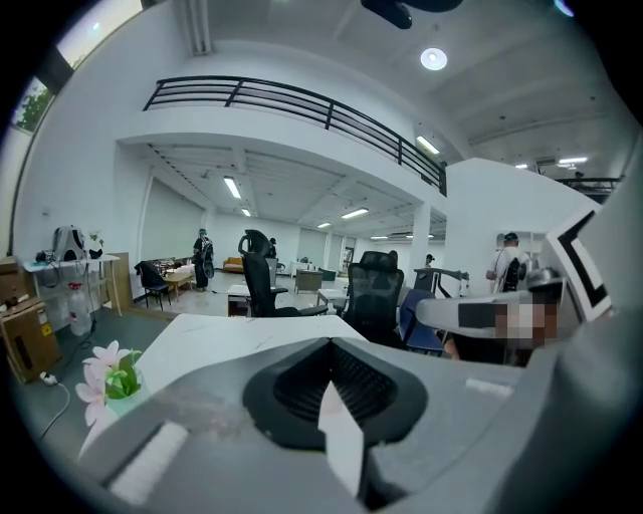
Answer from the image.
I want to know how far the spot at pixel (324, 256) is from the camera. About 5.48 meters
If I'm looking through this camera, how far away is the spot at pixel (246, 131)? About 1.36 meters
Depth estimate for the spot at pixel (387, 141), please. About 2.25 meters
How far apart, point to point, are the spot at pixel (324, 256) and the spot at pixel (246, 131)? About 4.44 meters
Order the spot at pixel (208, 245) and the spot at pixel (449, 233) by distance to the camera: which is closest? The spot at pixel (449, 233)
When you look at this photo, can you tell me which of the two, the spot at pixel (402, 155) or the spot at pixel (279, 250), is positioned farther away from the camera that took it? The spot at pixel (279, 250)
